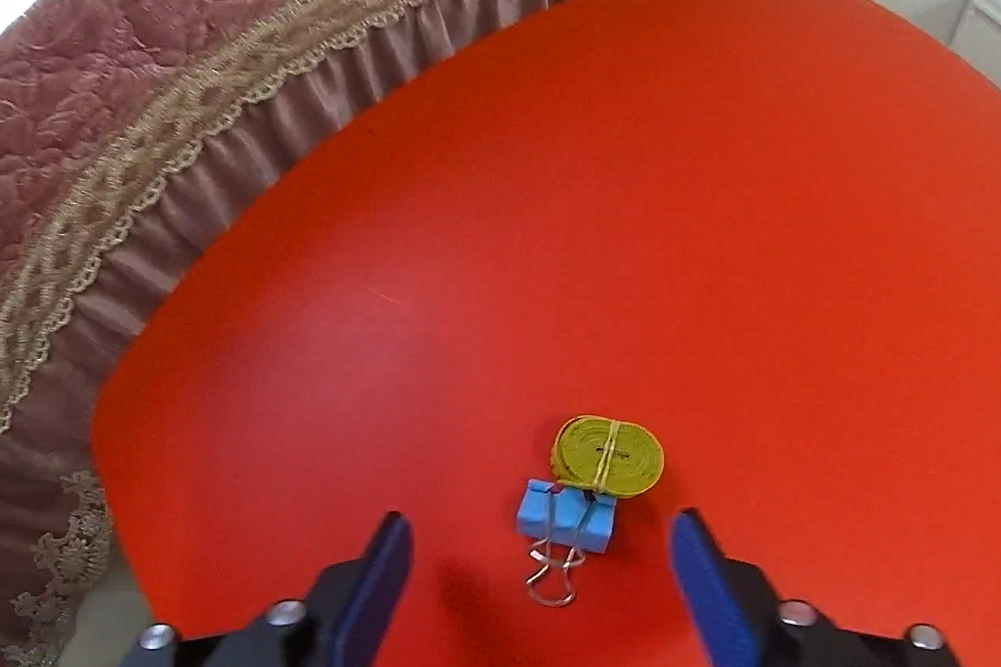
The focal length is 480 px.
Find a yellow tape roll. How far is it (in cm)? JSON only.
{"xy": [605, 455], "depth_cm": 12.1}
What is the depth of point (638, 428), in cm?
12.5
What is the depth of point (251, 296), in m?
0.17
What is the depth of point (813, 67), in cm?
20.4
